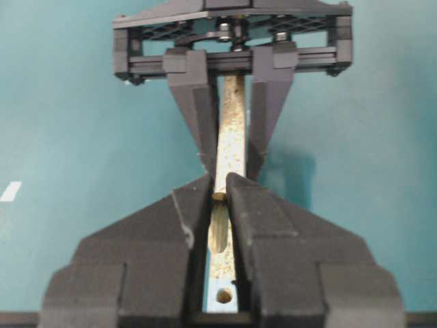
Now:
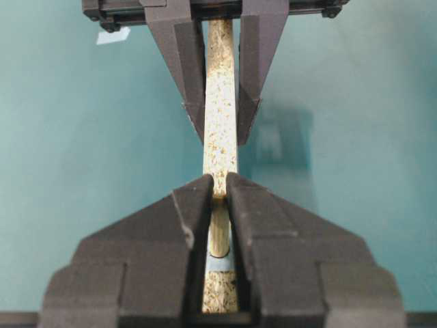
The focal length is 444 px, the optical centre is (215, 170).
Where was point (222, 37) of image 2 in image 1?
[235, 94]
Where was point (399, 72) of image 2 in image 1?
[396, 118]
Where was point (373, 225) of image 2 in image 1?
hidden
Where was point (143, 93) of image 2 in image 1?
[162, 135]
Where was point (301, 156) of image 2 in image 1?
[303, 200]
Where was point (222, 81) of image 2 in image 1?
[233, 137]
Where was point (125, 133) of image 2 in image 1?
[146, 173]
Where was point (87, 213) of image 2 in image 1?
hidden
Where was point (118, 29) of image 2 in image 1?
[143, 82]
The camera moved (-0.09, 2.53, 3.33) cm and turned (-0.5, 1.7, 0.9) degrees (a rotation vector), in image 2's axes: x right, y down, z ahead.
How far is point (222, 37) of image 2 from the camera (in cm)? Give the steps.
Match in image 1: (235, 94)
Lens distortion: small
Without the rotation = (235, 94) rotated by (0.5, -1.7, -0.9) degrees = (221, 90)
Parallax in y = 90 - 37 = 53 px
Pixels from centre = 90 - 170 = -80 px
Depth = (focal length · move down - pixels from centre · move ahead) / parallax = (444 · 2.53 - (-80) · 3.33) / 53 = (1123.32 - (-266.4)) / 53 = 1389.72 / 53 = 26.2 cm
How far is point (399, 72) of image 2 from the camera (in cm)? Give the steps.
Match in image 1: (396, 118)
Lens distortion: small
Without the rotation = (396, 118) rotated by (0.5, -1.7, -0.9) degrees = (380, 112)
Parallax in y = 112 - 72 = 40 px
Pixels from centre = 112 - 170 = -58 px
Depth = (focal length · move down - pixels from centre · move ahead) / parallax = (444 · 2.53 - (-58) · 3.33) / 40 = (1123.32 - (-193.14)) / 40 = 1316.46 / 40 = 32.9 cm
